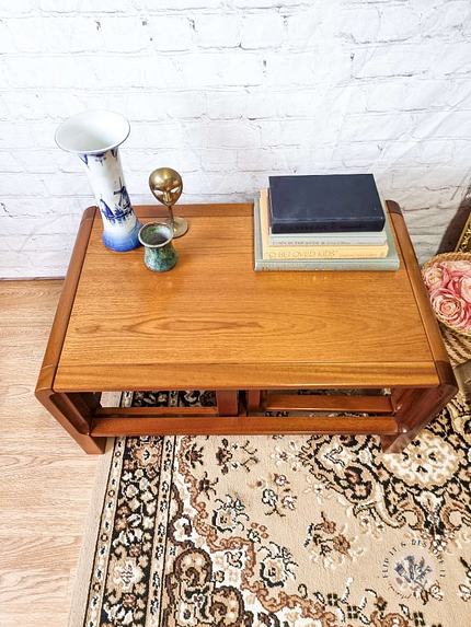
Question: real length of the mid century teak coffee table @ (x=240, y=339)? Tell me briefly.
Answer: 80.9 cm or so.

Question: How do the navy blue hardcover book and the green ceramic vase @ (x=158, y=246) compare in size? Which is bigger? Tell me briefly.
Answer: Probably the navy blue hardcover book.

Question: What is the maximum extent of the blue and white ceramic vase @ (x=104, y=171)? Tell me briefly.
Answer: Somewhere around 29.2 cm.

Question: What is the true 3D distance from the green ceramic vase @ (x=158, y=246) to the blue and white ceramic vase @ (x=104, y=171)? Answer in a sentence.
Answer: It comes to 18.0 cm.

